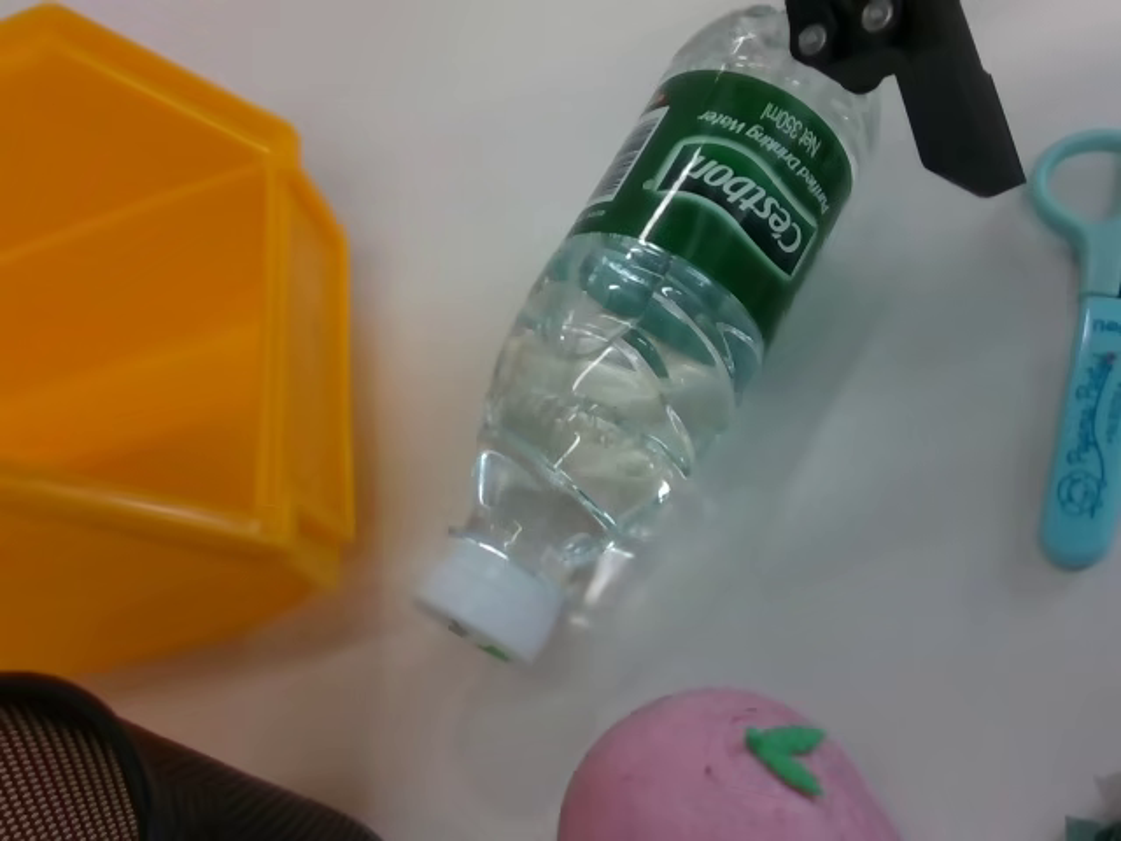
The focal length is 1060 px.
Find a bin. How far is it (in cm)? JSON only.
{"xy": [160, 403], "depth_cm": 35.7}
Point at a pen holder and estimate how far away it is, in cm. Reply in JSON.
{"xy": [105, 771], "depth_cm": 18.0}
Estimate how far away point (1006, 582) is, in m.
0.246
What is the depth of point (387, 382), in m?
0.335
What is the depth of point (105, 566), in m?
0.236
